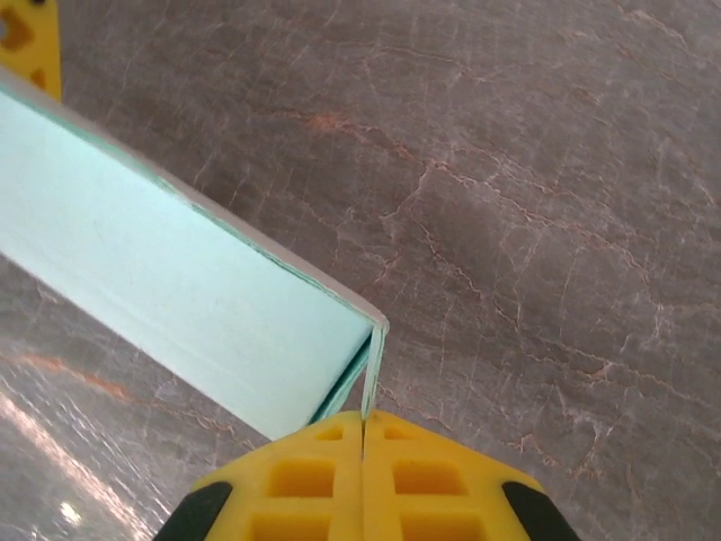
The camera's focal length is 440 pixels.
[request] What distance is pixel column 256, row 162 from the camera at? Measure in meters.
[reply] Close to 0.230 m.
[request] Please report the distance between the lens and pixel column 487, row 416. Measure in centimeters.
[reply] About 21.7 cm.
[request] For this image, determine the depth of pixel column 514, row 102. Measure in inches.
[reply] Pixel column 514, row 102 sits about 9.9 in away.
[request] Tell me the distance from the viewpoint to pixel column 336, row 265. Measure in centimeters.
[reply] Roughly 22.4 cm from the viewpoint.
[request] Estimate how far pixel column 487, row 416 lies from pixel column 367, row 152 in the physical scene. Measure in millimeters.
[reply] Estimated: 149 mm.
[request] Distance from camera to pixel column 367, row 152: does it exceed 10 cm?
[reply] yes
